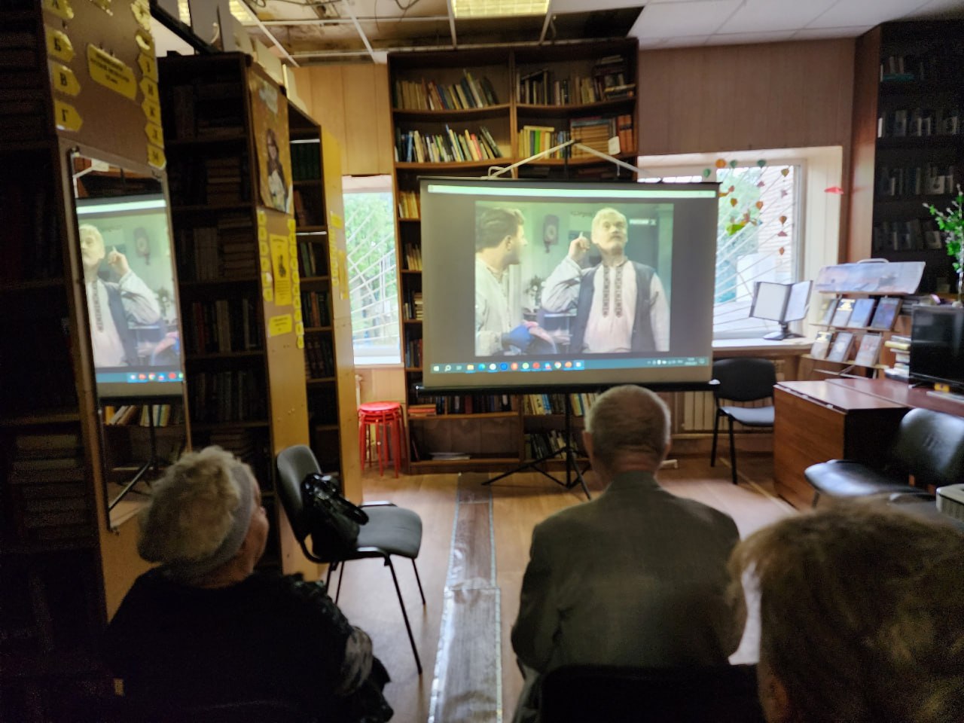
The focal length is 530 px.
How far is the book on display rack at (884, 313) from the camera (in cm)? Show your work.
Endpoints: (892, 297), (879, 331)
True size ≈ 23.8 cm
Size in the image = √((892 − 879)² + (331 − 297)²) = 36 px
Depth = focal length × true size / size in the image = 530 × 23.8 / 36 = 350.4 cm
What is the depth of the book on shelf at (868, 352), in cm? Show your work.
Endpoints: (874, 333), (864, 366)
True size ≈ 23.3 cm
Size in the image = √((874 − 864)² + (366 − 333)²) = 34 px
Depth = focal length × true size / size in the image = 530 × 23.3 / 34 = 363.2 cm
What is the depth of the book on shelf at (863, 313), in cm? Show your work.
Endpoints: (867, 297), (856, 328)
True size ≈ 22.2 cm
Size in the image = √((867 − 856)² + (328 − 297)²) = 33 px
Depth = focal length × true size / size in the image = 530 × 22.2 / 33 = 356.5 cm
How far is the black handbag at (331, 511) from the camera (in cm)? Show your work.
Endpoints: (331, 476), (331, 561)
True size ≈ 31.4 cm
Size in the image = 561 − 476 = 85 px
Depth = focal length × true size / size in the image = 530 × 31.4 / 85 = 195.8 cm
